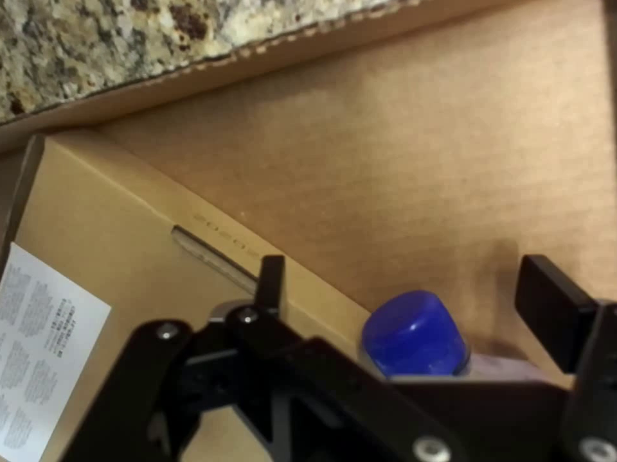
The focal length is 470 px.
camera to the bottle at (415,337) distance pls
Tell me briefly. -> 15.9 cm, roughly.
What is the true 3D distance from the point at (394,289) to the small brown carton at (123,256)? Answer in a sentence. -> I get 10.8 cm.
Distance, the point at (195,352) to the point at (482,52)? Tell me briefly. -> Roughly 12.9 cm in a straight line.
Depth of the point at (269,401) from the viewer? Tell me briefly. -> Somewhere near 10.2 cm.
